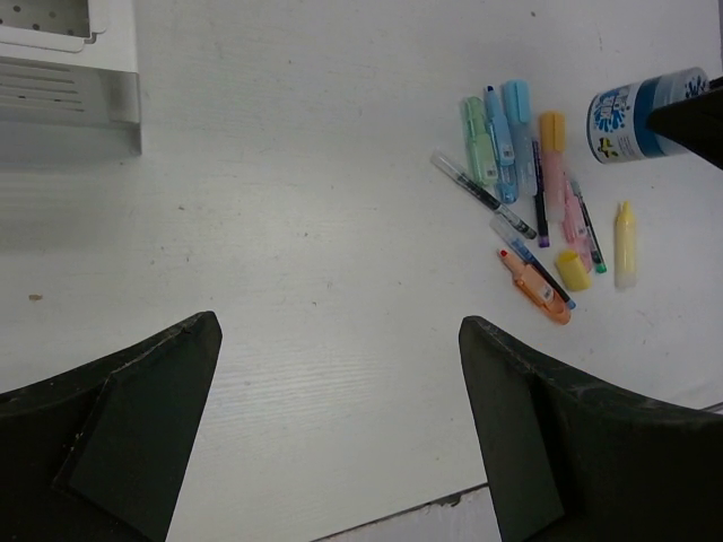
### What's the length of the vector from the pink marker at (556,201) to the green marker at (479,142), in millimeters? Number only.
114

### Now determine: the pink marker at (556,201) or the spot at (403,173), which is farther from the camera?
pink marker at (556,201)

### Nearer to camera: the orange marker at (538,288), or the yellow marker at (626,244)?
orange marker

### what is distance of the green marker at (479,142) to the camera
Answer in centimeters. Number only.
42.0

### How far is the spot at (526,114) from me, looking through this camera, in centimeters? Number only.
44.4

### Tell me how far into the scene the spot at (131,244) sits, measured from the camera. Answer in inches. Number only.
11.8

